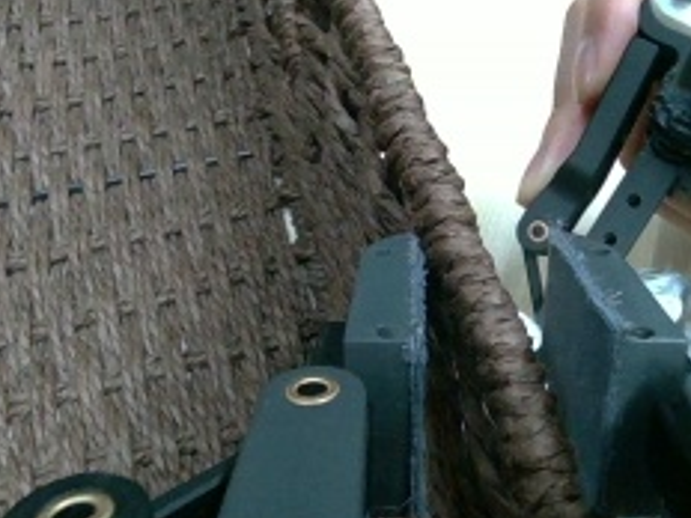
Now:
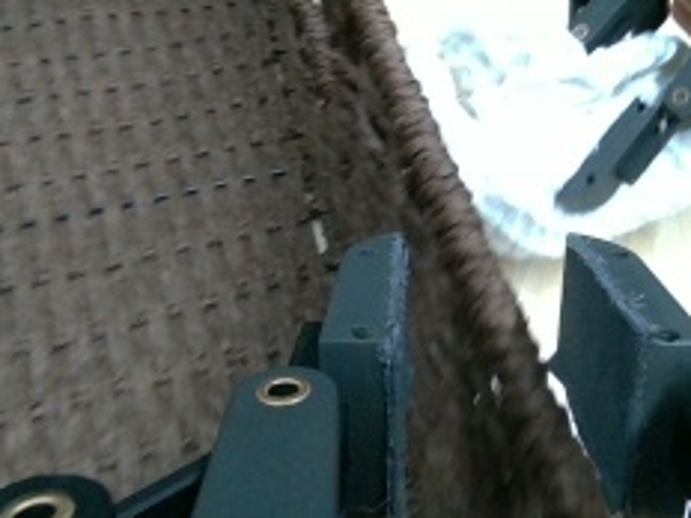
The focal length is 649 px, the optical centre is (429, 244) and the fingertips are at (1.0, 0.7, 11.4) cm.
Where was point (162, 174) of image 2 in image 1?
[115, 156]
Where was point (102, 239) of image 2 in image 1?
[47, 229]
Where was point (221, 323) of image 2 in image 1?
[180, 321]
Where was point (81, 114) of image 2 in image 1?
[25, 89]
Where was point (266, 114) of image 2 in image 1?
[232, 91]
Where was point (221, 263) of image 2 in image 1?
[181, 255]
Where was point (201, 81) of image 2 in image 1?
[159, 55]
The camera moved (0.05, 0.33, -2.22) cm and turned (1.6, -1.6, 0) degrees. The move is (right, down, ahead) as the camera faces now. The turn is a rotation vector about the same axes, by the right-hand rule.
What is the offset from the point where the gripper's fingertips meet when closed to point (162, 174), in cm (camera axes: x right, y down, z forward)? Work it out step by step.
In image 1: (115, 156)
Lens distortion: small
With the camera's turn undone = (115, 156) rotated by (-1.6, 1.6, 0) degrees = (138, 175)
Shift in x = 138 - 162 = -24 px
Pixels from centre = 138 - 429 = -291 px
Depth = (focal length * move right - pixels from centre * move ahead) / shift = (649 * 0.05 - (-291) * (-2.22)) / (-24) = (32.45 - 646.02) / (-24) = -613.57 / (-24) = 25.6 cm
Right of the camera = (x - centre x) * depth / focal length = (162 - 429) * 25.6 / 649 = -10.5 cm
Down from the camera = (y - centre y) * depth / focal length = (174 - 244) * 25.6 / 649 = -2.8 cm
From the fingertips = (right, down, depth) - fingertips = (-10.5, -2.8, 25.6) - (1.0, 0.7, 11.4) = (-11.5, -3.5, 14.2) cm
Between the fingers? no
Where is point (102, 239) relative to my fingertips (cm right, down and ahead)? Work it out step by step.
In image 1: (47, 229)
Lens distortion: small
With the camera's turn undone = (47, 229) rotated by (-1.6, 1.6, 0) degrees = (71, 247)
Shift in x = 71 - 102 = -31 px
Pixels from centre = 71 - 429 = -358 px
Depth = (focal length * move right - pixels from centre * move ahead) / shift = (649 * 0.05 - (-358) * (-2.22)) / (-31) = (32.45 - 794.76) / (-31) = -762.31 / (-31) = 24.6 cm
Right of the camera = (x - centre x) * depth / focal length = (102 - 429) * 24.6 / 649 = -12.4 cm
Down from the camera = (y - centre y) * depth / focal length = (239 - 244) * 24.6 / 649 = -0.2 cm
From the fingertips = (right, down, depth) - fingertips = (-12.4, -0.2, 24.6) - (1.0, 0.7, 11.4) = (-13.4, -0.9, 13.2) cm
Between the fingers? no
